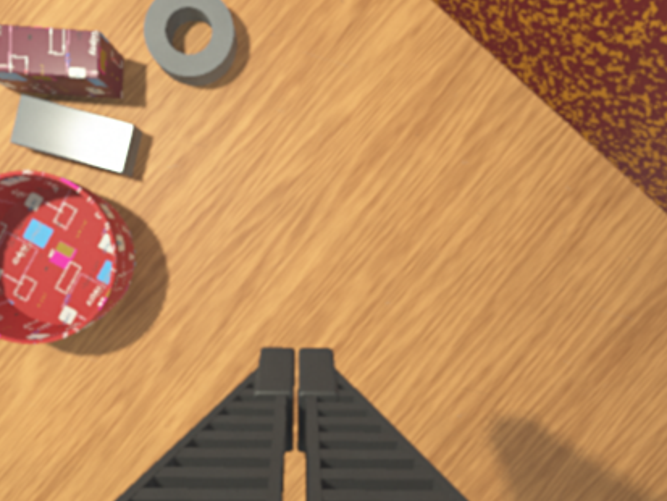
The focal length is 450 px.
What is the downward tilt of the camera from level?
86°
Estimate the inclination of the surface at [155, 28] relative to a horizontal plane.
1°
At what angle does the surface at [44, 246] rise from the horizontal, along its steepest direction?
0°
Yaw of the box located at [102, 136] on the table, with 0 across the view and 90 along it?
15°
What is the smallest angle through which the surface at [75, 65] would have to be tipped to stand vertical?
90°
